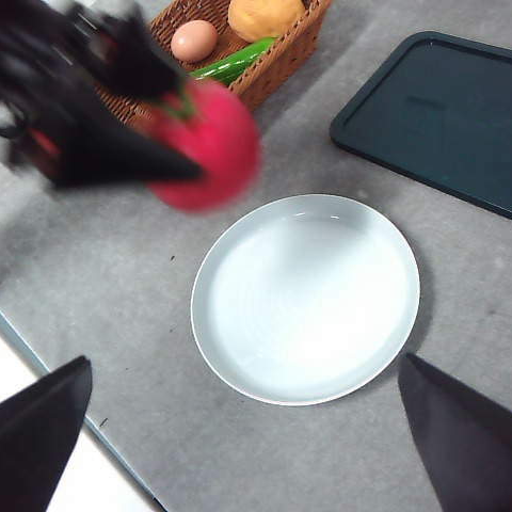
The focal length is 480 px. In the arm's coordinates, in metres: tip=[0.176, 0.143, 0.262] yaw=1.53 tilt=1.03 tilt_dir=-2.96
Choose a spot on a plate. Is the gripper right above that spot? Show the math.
Plate: pixel (306, 299)
Where the gripper would land: (376, 509)
Error right in the picture: about -0.030 m
Error up in the picture: about 0.152 m
Picture right, in the arm's axes = (cos(yaw), sin(yaw)) = (cos(1.53), sin(1.53)) = (0.041, 0.999)
Picture up, in the arm's axes = (-sin(yaw), cos(yaw)) = (-0.999, 0.041)
Move = error right * picture right + error up * picture up = -0.030 * (0.041, 0.999) + 0.152 * (-0.999, 0.041) = (-0.153, -0.024) m
New position = tip + move = (0.176, 0.143) + (-0.153, -0.024) = (0.023, 0.119) m
Distance to move = sqrt((-0.153)^2 + (-0.024)^2) = 0.155 m
Lined up (within 0.02 m)? 0.155 >= 0.02, so no
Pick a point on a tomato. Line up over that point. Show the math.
Tomato: pixel (205, 144)
Where the gripper would land: (376, 509)
Error right in the picture: about -0.041 m
Error up in the picture: about 0.150 m
Picture right, in the arm's axes = (cos(yaw), sin(yaw)) = (cos(1.53), sin(1.53)) = (0.041, 0.999)
Picture up, in the arm's axes = (-sin(yaw), cos(yaw)) = (-0.999, 0.041)
Move = error right * picture right + error up * picture up = -0.041 * (0.041, 0.999) + 0.150 * (-0.999, 0.041) = (-0.152, -0.035) m
New position = tip + move = (0.176, 0.143) + (-0.152, -0.035) = (0.024, 0.108) m
Distance to move = sqrt((-0.152)^2 + (-0.035)^2) = 0.156 m
Lined up to begin with (within 0.02 m)? 0.156 >= 0.02, so no
